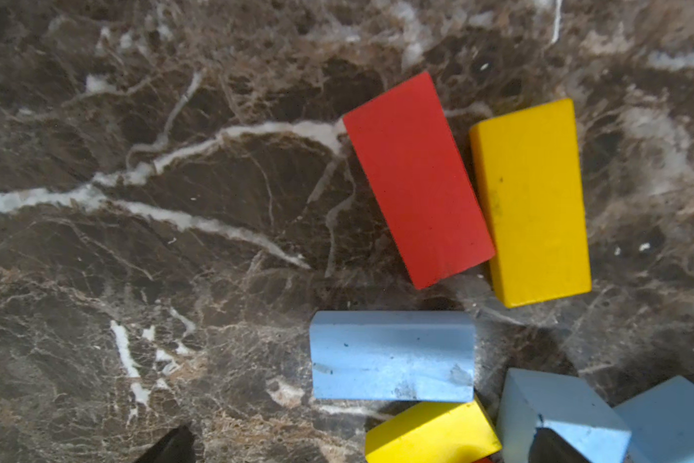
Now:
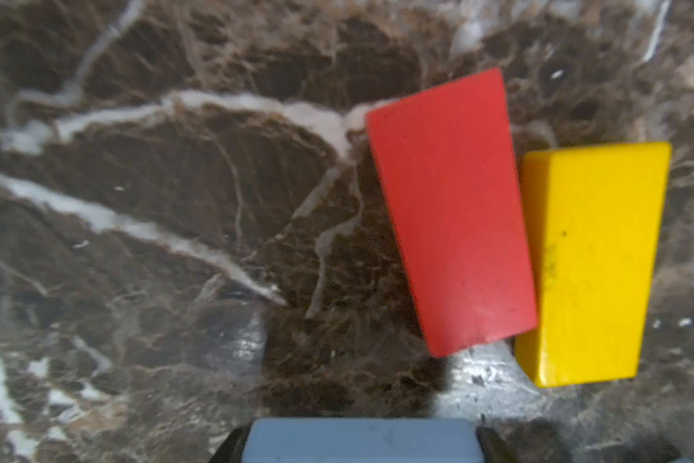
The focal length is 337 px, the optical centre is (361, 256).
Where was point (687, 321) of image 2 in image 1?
[647, 246]
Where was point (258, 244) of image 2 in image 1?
[286, 225]
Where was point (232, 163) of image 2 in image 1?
[263, 170]
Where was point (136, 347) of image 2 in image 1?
[210, 311]
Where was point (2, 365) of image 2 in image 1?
[126, 333]
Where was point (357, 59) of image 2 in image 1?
[337, 85]
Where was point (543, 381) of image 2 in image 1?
[511, 302]
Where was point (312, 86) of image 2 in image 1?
[310, 108]
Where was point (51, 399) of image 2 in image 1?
[157, 357]
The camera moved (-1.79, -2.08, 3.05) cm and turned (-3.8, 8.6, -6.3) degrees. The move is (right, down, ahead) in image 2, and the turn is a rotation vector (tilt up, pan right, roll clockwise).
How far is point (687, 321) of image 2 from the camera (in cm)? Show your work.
Match in image 1: (647, 246)
Lens distortion: small
Without the rotation = (647, 246) rotated by (3.8, -8.6, 6.3) degrees = (570, 251)
Shift in x = 570 − 687 = -117 px
Pixels from centre = 570 − 361 = 209 px
Depth = (focal length × move right − pixels from centre × move ahead) / shift = (337 × (-1.79) − 209 × 3.05) / (-117) = (-603.23 − 637.45) / (-117) = -1240.68 / (-117) = 10.6 cm
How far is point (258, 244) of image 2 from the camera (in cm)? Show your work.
Match in image 1: (286, 225)
Lens distortion: small
Without the rotation = (286, 225) rotated by (3.8, -8.6, 6.3) degrees = (235, 189)
Shift in y = 189 − 244 = -55 px
Pixels from centre = 189 − 256 = -67 px
Depth = (focal length × move down − pixels from centre × move ahead) / shift = (337 × (-2.08) − (-67) × 3.05) / (-55) = (-700.96 − (-204.35)) / (-55) = -496.61 / (-55) = 9.0 cm
